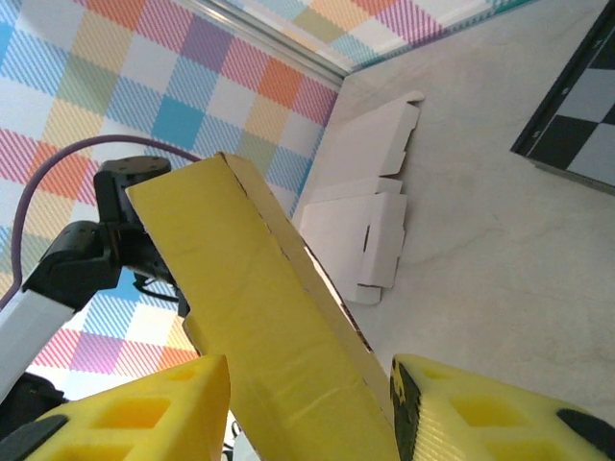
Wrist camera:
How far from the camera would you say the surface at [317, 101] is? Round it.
about 89 centimeters
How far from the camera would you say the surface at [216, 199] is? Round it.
about 12 centimeters
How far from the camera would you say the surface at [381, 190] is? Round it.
about 53 centimeters
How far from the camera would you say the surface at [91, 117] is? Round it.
about 73 centimeters
